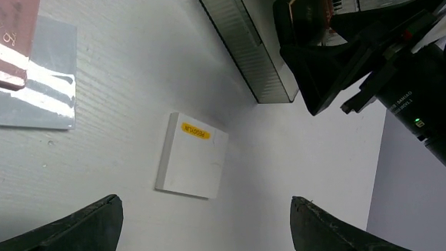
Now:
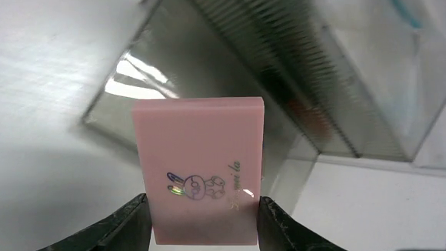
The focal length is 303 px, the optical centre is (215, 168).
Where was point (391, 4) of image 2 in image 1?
out of view
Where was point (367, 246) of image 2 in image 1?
[324, 186]
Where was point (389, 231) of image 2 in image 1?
[338, 181]
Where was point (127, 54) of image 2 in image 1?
out of view
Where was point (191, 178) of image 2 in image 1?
out of view
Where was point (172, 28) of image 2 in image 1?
out of view
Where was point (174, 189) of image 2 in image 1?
out of view
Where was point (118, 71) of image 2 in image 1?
out of view
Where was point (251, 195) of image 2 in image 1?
moved
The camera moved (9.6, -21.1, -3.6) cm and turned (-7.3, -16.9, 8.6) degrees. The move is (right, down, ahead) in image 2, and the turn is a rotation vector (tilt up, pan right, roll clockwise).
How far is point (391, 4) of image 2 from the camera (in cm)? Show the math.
Same point in image 1: out of view, so can't triangulate
Depth ≈ 20.6 cm
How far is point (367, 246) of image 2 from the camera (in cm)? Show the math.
Same point in image 1: (324, 186)
Lens distortion: small
Corrected for the turn = (324, 186) rotated by (7.3, 16.9, -8.6) degrees = (440, 120)
Shift in y = 120 - 246 = -126 px
Pixels from centre = 120 - 168 = -48 px
Depth = (focal length * move down - pixels from centre * move ahead) / shift = (303 * (-21.1) - (-48) * (-3.6)) / (-126) = (-6393.3 - 172.8) / (-126) = -6566.1 / (-126) = 52.1 cm
